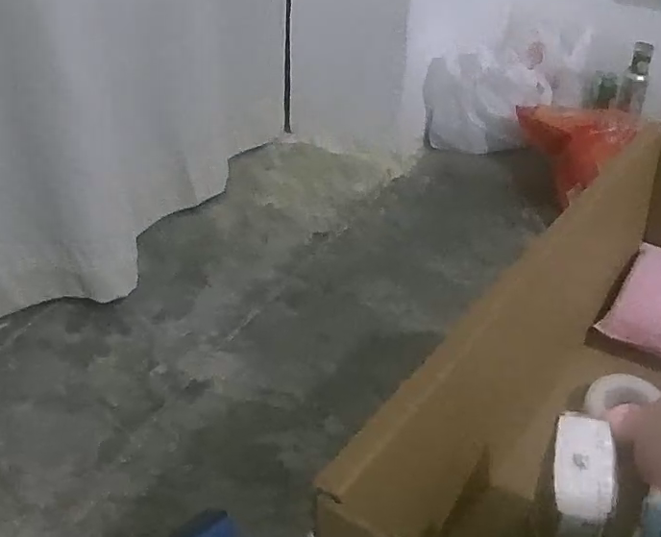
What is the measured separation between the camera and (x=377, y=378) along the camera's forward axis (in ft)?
3.46

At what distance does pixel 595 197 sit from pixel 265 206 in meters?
1.08

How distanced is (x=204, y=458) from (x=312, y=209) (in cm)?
61.9

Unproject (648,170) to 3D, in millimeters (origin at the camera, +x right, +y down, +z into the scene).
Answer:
(225, -75, 477)

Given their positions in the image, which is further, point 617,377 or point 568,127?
point 568,127

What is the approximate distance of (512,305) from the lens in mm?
334

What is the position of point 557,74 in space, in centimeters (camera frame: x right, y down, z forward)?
(52.1, -47.1, 159.8)

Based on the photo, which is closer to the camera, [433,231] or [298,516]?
[298,516]

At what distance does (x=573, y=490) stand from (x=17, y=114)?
1.00 m

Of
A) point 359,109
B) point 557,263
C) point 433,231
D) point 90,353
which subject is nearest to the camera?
point 557,263

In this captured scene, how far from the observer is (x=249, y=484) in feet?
2.98

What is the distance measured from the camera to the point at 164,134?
130.1 centimetres

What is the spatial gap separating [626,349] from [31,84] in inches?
36.28

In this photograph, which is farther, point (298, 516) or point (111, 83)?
point (111, 83)

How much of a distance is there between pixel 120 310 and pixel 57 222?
7.36 inches

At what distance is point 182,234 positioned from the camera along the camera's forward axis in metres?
1.36

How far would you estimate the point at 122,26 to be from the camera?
1.12m

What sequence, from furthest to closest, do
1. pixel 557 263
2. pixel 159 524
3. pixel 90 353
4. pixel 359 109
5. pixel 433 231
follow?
pixel 359 109
pixel 433 231
pixel 90 353
pixel 159 524
pixel 557 263

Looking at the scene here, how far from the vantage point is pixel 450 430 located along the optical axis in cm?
31.1

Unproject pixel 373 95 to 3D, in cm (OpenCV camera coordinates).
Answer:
(8.5, -37.6, 152.9)

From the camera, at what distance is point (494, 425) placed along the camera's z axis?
0.35 m

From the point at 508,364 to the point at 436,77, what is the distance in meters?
1.27

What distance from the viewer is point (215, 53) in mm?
1359
